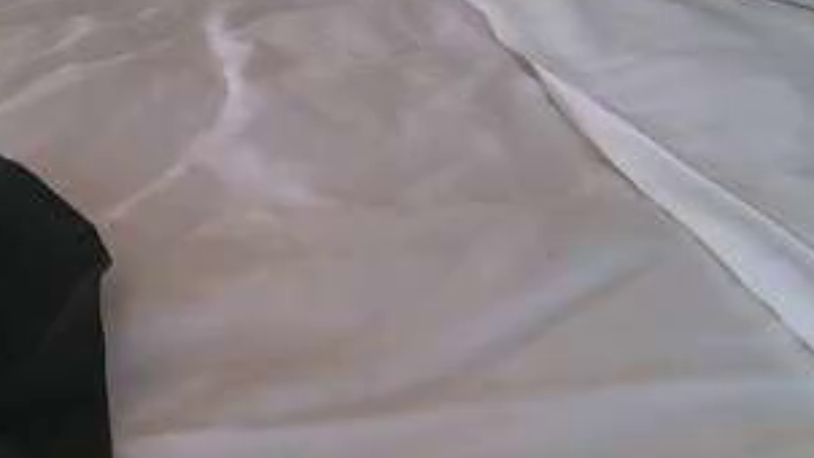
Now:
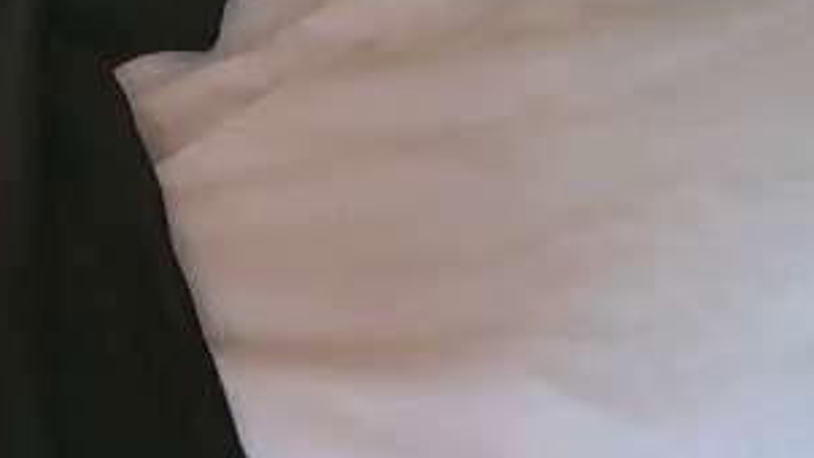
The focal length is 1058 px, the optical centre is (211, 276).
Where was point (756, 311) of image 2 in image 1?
out of view
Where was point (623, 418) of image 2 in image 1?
out of view
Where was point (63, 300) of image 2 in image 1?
out of view
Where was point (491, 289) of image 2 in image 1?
out of view
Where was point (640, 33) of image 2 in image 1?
out of view
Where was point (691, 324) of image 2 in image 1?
out of view
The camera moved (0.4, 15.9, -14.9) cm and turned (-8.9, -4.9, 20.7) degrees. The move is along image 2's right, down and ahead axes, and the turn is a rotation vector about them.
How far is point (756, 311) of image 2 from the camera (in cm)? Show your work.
In image 1: out of view, so can't triangulate
Depth ≈ 27.9 cm
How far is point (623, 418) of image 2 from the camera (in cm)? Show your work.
In image 1: out of view, so can't triangulate
Depth ≈ 28.0 cm
